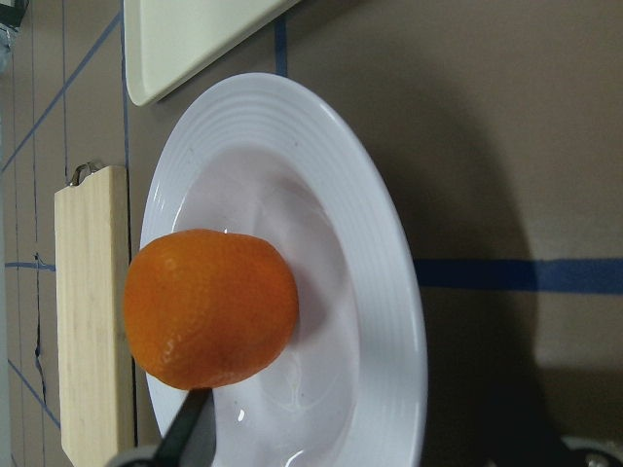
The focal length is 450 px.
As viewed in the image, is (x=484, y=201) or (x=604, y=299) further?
(x=484, y=201)

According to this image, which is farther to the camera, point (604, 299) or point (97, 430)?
point (97, 430)

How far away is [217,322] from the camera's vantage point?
17.4 centimetres

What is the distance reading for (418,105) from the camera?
0.163 m

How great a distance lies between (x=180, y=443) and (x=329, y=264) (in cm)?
9.6

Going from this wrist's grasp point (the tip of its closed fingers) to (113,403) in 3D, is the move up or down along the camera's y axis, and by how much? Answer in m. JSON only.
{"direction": "down", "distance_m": 0.095}

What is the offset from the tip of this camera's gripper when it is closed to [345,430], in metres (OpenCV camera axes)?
(-0.001, 0.013, 0.005)

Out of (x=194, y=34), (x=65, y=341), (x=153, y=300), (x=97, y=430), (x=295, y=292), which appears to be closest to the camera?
(x=153, y=300)

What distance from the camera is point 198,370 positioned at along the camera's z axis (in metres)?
0.177

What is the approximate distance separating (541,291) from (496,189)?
1.32 inches

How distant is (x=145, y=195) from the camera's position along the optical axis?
37.6 cm

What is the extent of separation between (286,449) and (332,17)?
0.647ft

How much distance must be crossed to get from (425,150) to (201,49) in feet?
0.630

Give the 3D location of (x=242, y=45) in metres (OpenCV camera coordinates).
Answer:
(-0.042, -0.105, 0.255)

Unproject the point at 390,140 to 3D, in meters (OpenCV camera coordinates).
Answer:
(0.028, -0.035, 0.173)

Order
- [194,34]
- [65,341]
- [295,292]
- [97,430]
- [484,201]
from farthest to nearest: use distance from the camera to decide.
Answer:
[65,341] → [97,430] → [194,34] → [295,292] → [484,201]

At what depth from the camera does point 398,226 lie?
0.130 metres

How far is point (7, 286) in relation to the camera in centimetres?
106.3

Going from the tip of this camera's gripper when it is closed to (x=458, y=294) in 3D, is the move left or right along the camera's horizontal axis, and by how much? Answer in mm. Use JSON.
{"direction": "right", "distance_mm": 36}

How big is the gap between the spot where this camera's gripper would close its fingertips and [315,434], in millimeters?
48

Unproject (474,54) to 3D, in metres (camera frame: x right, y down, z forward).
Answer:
(0.051, -0.057, 0.146)

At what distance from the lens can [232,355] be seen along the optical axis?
180 mm

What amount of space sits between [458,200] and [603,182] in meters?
0.043

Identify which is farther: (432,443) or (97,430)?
(97,430)

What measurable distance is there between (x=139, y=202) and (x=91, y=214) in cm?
9.1

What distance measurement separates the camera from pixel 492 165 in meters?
0.142

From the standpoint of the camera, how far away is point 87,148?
512 mm
